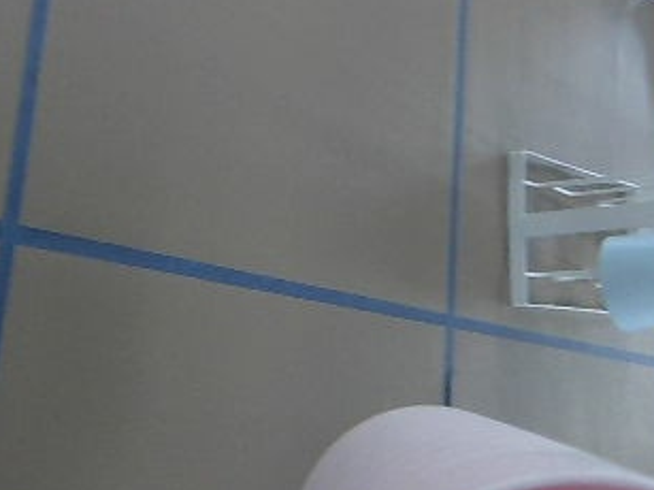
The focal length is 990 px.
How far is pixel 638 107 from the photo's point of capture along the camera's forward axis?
108.0cm

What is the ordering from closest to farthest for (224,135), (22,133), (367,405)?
(22,133) → (224,135) → (367,405)

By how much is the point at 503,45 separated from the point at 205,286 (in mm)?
416

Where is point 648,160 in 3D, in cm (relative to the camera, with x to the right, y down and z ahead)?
(34.3, -9.2, 109.3)

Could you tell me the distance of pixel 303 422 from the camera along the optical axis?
2.123 ft

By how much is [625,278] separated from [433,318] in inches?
6.02

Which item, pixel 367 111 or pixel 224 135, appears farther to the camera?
pixel 367 111

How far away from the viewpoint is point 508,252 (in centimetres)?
85.6

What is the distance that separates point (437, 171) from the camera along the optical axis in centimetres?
78.3

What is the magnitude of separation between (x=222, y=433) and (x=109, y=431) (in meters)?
0.08

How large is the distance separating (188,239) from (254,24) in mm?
154

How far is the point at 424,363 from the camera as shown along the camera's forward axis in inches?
29.67

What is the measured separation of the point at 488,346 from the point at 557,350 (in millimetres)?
113

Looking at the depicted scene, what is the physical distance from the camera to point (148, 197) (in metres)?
0.56

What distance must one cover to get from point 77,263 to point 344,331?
0.22 m

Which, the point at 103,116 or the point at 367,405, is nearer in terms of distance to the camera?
the point at 103,116

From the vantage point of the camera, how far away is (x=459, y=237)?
0.80 metres

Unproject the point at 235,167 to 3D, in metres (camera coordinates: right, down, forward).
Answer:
(-0.057, -0.048, 0.613)

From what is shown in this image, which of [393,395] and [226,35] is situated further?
[393,395]

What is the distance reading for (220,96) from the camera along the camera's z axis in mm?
607

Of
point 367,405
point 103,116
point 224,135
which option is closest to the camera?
point 103,116

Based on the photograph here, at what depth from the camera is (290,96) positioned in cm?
65.7

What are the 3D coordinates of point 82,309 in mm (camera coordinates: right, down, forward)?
(-129, 35, 520)
